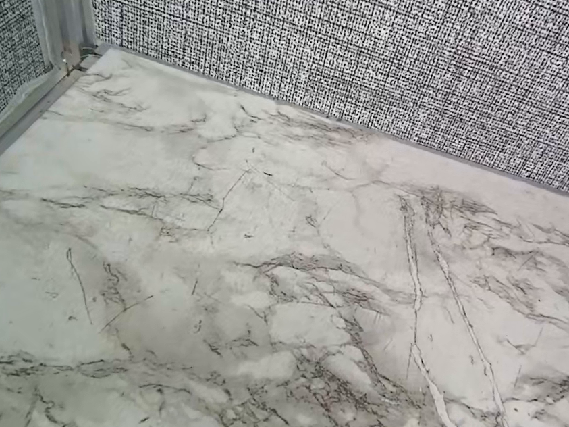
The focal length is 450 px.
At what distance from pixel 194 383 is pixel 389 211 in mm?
227

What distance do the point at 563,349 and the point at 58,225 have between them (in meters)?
0.407

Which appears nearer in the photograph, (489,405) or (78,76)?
(489,405)

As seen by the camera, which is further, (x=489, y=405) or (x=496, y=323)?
(x=496, y=323)

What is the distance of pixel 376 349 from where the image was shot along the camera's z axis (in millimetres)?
325

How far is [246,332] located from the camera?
318 mm

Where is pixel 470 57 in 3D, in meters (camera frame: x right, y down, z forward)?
(0.200, -0.155, 0.465)

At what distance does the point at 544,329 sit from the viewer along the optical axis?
0.363 meters

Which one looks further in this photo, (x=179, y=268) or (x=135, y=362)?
(x=179, y=268)

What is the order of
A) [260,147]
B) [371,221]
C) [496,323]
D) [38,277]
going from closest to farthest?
[38,277]
[496,323]
[371,221]
[260,147]

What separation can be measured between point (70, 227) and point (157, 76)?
198 millimetres

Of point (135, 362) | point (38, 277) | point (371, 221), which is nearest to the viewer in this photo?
point (135, 362)

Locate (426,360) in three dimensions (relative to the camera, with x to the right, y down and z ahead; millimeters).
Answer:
(107, 102, 325)

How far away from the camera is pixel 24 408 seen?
266 millimetres

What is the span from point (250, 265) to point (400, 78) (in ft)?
0.901

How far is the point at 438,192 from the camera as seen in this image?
449 mm

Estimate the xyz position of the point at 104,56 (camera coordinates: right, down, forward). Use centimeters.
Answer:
(-18.2, -15.1, 49.1)

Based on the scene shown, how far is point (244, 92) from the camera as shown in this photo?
1.627 ft

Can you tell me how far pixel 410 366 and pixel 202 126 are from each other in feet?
0.918

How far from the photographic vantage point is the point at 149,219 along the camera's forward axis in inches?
14.43

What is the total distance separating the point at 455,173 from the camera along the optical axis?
47.6 centimetres

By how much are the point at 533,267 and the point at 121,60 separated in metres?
0.456

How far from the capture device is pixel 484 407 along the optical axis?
309 mm
